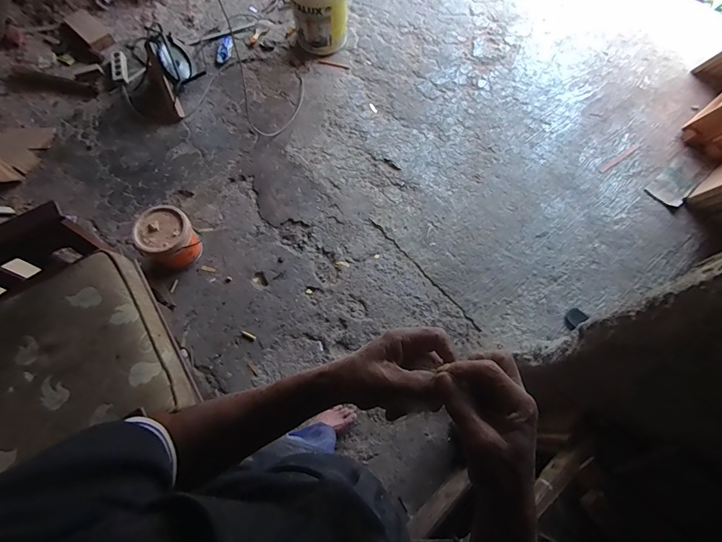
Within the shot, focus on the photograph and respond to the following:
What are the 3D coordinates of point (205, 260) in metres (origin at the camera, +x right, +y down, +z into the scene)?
(-0.634, -0.041, 1.518)

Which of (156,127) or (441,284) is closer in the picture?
(441,284)

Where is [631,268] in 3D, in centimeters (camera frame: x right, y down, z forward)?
(111.8, -1.0, 154.3)

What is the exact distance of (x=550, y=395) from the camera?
1010 millimetres

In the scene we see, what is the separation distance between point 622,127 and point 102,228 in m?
2.404

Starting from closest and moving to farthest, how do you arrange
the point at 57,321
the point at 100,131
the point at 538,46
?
the point at 57,321
the point at 100,131
the point at 538,46

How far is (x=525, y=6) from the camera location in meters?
2.121

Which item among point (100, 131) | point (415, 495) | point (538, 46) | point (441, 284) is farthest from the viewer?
point (538, 46)

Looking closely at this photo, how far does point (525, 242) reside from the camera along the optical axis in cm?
158.6

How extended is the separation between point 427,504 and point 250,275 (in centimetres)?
103.1

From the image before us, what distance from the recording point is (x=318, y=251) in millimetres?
1563

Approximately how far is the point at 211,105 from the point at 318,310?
1155 millimetres

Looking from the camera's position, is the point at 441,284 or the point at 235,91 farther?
the point at 235,91

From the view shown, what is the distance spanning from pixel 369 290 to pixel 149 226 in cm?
85.0

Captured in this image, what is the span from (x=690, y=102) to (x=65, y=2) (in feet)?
10.650

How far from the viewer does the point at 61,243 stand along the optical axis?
3.364ft

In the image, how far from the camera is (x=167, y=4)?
2043 mm

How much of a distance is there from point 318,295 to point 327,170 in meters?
0.594

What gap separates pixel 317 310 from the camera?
1.467 meters

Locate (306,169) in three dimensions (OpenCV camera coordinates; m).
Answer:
(-0.247, -0.459, 1.693)

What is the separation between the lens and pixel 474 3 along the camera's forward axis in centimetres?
214.3

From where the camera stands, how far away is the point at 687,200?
1647 millimetres

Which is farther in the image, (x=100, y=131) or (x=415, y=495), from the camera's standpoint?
(x=100, y=131)
